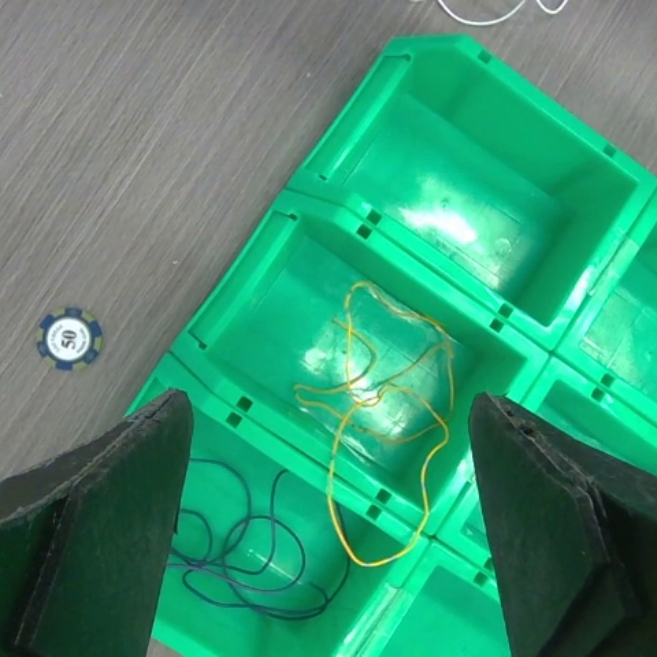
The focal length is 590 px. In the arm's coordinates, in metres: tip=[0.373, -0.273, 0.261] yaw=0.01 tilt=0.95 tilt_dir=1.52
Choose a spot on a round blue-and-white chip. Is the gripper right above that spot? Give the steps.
Round blue-and-white chip: at (69, 338)
Spot straight below the gripper: (312, 384)
Gap right in the picture ~ -0.156 m
Gap up in the picture ~ 0.029 m
Picture right, in the arm's axes = (cos(yaw), sin(yaw)) = (cos(0.01), sin(0.01)) = (1.000, 0.010)
Picture up, in the arm's axes = (-sin(yaw), cos(yaw)) = (-0.010, 1.000)
Move = gap right * picture right + gap up * picture up = -0.156 * (1.000, 0.010) + 0.029 * (-0.010, 1.000) = (-0.156, 0.027) m
New position = tip + move = (0.373, -0.273) + (-0.156, 0.027) = (0.217, -0.246) m
Distance to move = sqrt((-0.156)**2 + 0.027**2) = 0.158 m
Lined up (within 0.02 m)? 0.158 >= 0.02, so no
